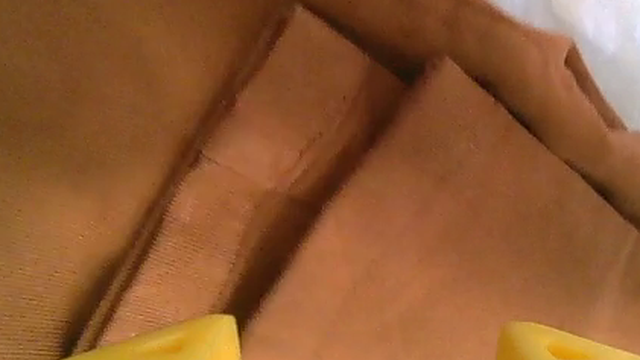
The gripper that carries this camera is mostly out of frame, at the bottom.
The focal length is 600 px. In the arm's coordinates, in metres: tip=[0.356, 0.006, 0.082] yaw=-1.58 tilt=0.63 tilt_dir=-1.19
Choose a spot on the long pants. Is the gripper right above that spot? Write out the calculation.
Long pants: at (57, 49)
Going straight down, the gripper lands at: (242, 236)
Error right in the image ≈ -0.033 m
Error up in the image ≈ 0.044 m
Image right, in the arm's axes = (cos(yaw), sin(yaw)) = (cos(-1.58), sin(-1.58)) = (-0.009, -1.000)
Image up, in the arm's axes = (-sin(yaw), cos(yaw)) = (1.000, -0.009)
Move = error right × image right + error up × image up = -0.033 × (-0.009, -1.000) + 0.044 × (1.000, -0.009) = (0.044, 0.033) m
New position = tip + move = (0.356, 0.006) + (0.044, 0.033) = (0.400, 0.039) m
Length of the move = √(0.044² + 0.033²) = 0.055 m
Lined up (within 0.02 m)? 0.055 ≥ 0.02, so no
